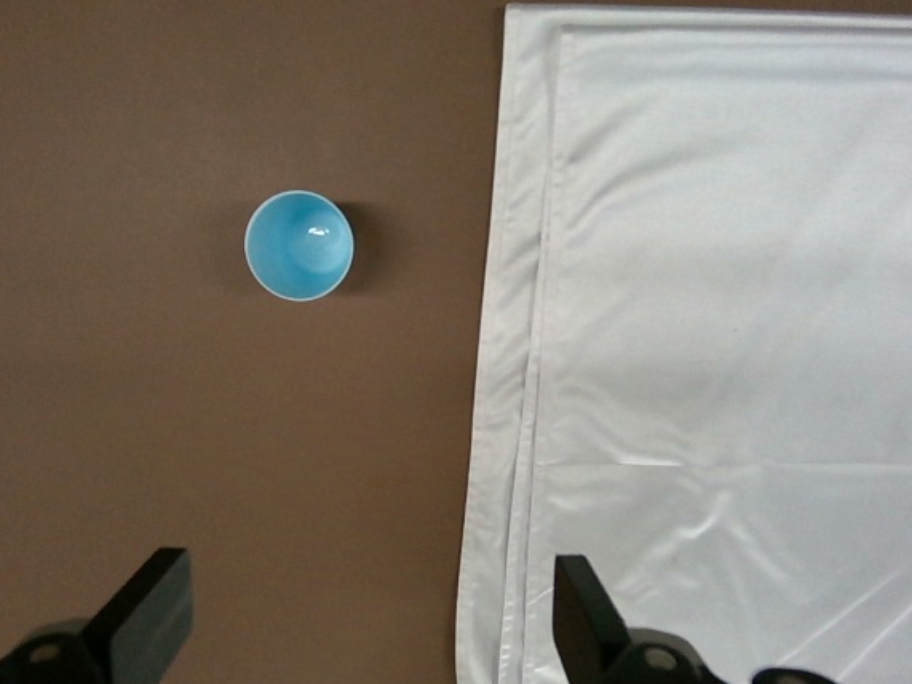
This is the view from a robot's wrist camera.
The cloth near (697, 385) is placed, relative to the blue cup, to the right in this shot.
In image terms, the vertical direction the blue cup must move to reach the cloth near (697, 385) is down.
